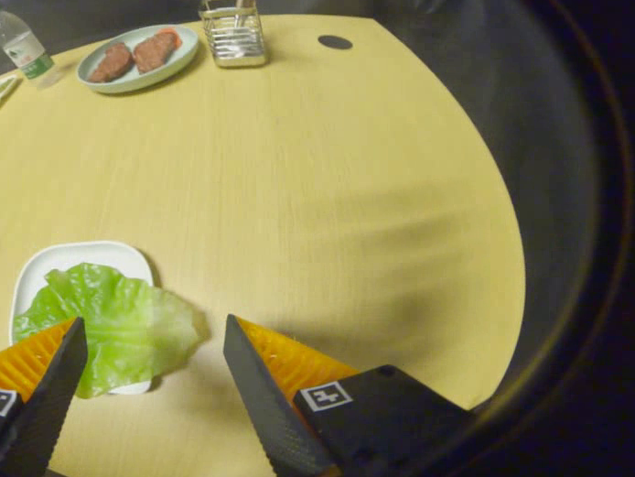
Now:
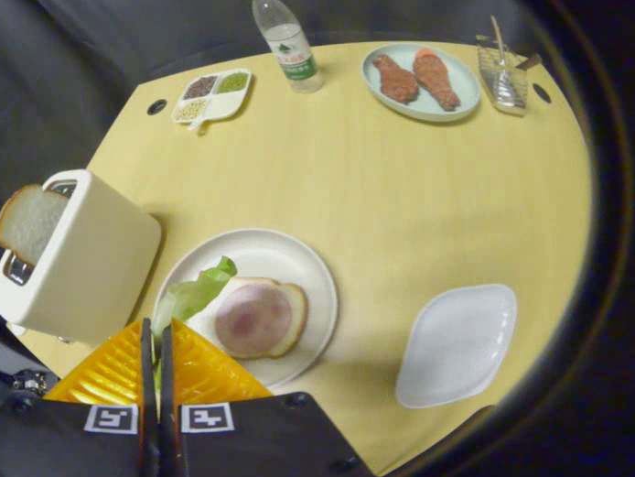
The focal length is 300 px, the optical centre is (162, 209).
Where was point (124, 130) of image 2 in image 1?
out of view
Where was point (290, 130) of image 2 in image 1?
[12, 122]
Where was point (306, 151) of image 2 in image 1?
[13, 137]
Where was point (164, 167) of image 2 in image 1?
out of view
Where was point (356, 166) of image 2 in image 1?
[38, 143]
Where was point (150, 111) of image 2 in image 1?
out of view
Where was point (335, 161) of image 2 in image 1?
[26, 142]
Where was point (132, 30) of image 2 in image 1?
out of view
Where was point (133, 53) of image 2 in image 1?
out of view
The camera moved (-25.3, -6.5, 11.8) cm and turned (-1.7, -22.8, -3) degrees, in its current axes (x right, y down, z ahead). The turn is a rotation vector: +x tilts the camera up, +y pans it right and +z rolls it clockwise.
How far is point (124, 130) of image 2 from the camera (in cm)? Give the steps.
Match in image 1: out of view, so can't triangulate
Depth ~ 72.4 cm
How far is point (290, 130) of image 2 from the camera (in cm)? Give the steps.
Match in image 1: (12, 122)
Lens distortion: too large to triangulate
Depth ~ 41.8 cm
